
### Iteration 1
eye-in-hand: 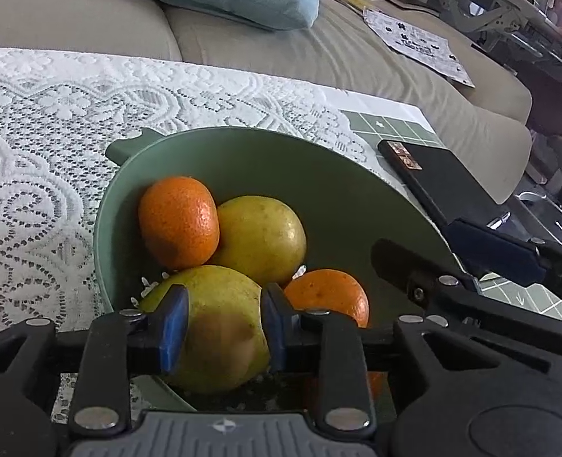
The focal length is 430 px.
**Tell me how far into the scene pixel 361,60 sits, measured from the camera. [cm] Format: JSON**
{"value_cm": 74.2}

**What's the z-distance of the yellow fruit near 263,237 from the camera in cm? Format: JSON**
{"value_cm": 22.7}

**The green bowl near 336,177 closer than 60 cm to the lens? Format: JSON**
{"value": true}


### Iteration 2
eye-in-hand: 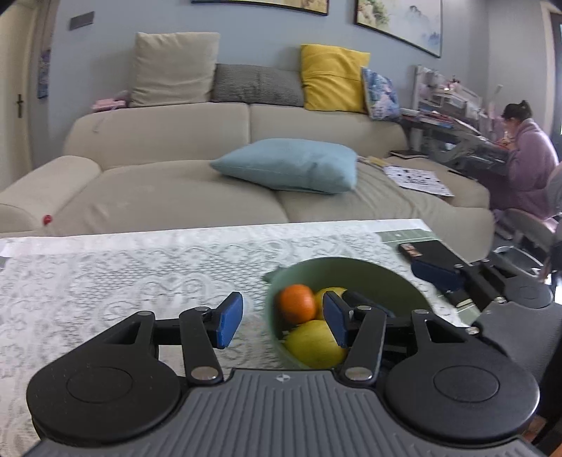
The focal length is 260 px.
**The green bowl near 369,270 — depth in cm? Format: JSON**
{"value_cm": 33.9}


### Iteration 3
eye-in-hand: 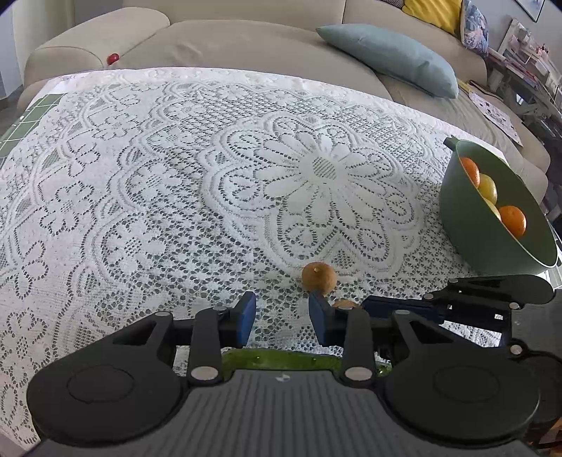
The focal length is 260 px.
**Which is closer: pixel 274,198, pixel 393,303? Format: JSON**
{"value": "pixel 393,303"}

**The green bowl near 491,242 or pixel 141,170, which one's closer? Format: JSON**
{"value": "green bowl near 491,242"}

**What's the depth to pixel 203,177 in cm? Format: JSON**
{"value_cm": 23.9}

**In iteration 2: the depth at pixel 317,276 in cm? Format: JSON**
{"value_cm": 33.8}

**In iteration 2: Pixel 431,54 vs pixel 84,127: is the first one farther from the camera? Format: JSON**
{"value": true}


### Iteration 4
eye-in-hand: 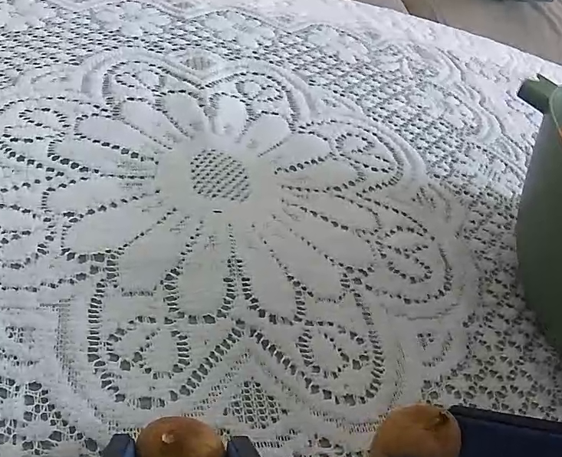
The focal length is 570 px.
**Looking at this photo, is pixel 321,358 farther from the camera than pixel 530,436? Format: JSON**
{"value": true}

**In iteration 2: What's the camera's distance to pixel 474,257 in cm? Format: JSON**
{"value_cm": 94.3}

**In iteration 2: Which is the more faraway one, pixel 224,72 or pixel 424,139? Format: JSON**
{"value": "pixel 424,139"}

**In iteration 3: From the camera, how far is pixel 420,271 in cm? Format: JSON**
{"value_cm": 22.8}

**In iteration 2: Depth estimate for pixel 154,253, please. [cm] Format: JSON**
{"value_cm": 45.5}

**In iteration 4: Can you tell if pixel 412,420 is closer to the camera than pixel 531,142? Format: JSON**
{"value": true}

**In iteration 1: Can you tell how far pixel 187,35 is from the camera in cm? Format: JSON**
{"value_cm": 58.9}

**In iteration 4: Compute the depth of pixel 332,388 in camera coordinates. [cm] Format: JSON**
{"value_cm": 19.6}

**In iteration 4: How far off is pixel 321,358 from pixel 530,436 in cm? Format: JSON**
{"value_cm": 8.3}

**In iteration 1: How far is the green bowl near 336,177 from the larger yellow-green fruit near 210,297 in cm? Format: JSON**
{"value_cm": 12.6}

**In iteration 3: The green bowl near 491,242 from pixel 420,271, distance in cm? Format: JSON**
{"value_cm": 8.0}

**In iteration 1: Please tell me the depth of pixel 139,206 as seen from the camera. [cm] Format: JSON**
{"value_cm": 19.9}

